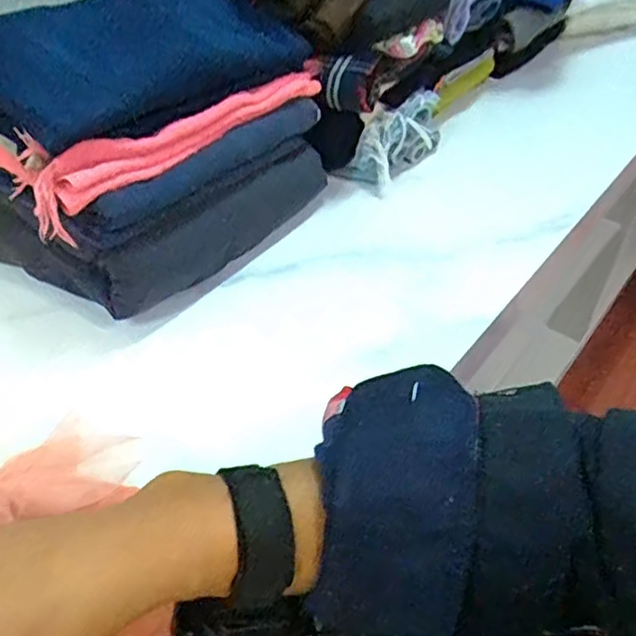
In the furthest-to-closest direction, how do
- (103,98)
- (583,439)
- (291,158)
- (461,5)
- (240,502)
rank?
(461,5) > (291,158) > (103,98) > (583,439) > (240,502)

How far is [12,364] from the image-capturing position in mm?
554

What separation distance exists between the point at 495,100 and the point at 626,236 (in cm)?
49.6

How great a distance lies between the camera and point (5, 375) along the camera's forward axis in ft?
1.80

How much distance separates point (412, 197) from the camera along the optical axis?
1.14 metres

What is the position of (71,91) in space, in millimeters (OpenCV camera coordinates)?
(-216, -198, 567)

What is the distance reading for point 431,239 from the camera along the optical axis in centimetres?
125.3

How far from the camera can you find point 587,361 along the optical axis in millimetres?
1614

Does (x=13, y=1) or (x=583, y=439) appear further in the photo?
(x=13, y=1)

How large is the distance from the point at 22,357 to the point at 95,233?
141 millimetres

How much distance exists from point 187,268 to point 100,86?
180 millimetres

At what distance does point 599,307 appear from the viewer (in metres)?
1.39

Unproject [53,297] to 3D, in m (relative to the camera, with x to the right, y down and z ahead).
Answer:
(-0.239, -0.019, 0.579)

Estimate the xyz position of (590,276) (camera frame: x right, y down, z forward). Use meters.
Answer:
(0.552, -0.084, 1.314)

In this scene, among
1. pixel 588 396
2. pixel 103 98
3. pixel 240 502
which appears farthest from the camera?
pixel 588 396

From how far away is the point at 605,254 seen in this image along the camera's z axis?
1.28 m

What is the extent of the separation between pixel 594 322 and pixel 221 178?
106.9 centimetres

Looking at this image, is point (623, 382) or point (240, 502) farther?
point (623, 382)

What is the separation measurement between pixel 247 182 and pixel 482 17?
40.4 cm

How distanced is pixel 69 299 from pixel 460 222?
0.83 meters

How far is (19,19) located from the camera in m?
0.54

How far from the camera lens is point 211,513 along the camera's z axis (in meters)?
0.28
